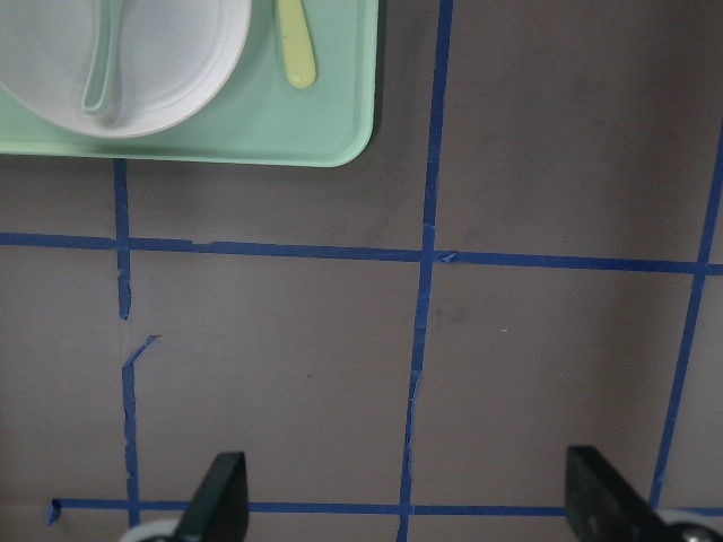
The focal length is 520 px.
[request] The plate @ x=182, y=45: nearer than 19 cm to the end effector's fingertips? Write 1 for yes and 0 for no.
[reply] 0
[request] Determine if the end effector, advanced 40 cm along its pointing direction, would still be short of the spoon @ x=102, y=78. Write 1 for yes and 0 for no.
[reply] 0
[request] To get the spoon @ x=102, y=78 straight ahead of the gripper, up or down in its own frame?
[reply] up
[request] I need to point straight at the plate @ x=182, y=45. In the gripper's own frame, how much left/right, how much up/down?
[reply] left by 14.7 cm / up by 20.0 cm
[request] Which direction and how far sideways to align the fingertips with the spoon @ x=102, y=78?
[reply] left by 20.6 cm
